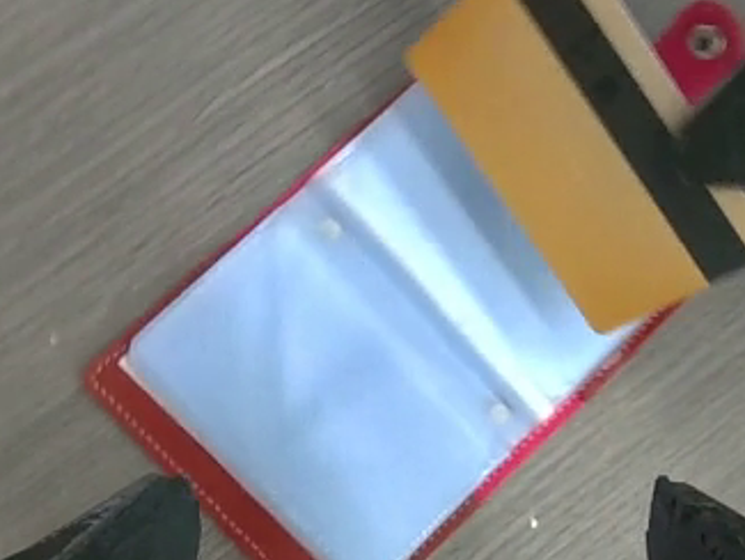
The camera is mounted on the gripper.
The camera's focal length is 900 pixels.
Query: Which direction must the tan credit card be moved, horizontally, to be centred in the photograph? Return JSON.
Result: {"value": "left"}
Query: In the wrist camera image, does the red folding card holder at pixel [700, 47] need to be moved right or left to be at the tan credit card? Return JSON.
Result: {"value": "left"}
Query: Moving forward 10 centimeters, would the gripper's fingertips stop short of the red folding card holder at pixel [700, 47]? Return JSON.
Result: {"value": true}
